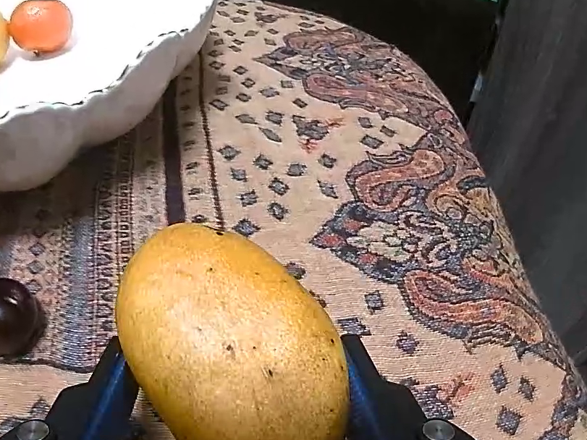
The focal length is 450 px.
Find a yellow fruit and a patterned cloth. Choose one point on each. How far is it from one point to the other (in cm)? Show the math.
Yellow fruit: at (237, 357), depth ≈ 9.2 cm
Patterned cloth: at (301, 134), depth ≈ 23.4 cm
Gap in the image plane ≈ 8.4 cm
Depth gap = 23.4 - 9.2 = 14.2 cm
Distance = √(gap in the image plane² + depth gap²) = √(8.4² + 14.2²) = 16.5 cm
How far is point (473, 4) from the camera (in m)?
0.31
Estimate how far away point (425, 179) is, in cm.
20.6
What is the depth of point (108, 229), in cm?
18.9
